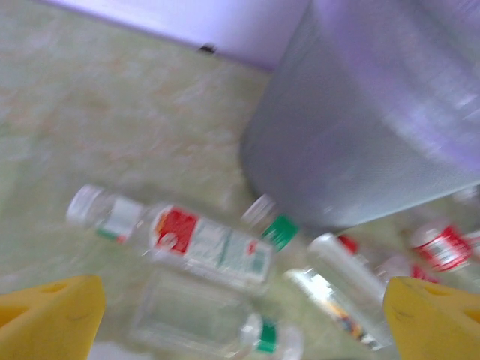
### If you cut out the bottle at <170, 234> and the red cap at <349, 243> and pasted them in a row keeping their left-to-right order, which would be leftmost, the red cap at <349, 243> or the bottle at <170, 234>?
The bottle

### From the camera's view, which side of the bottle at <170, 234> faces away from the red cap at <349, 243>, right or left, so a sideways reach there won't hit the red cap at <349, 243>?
Left

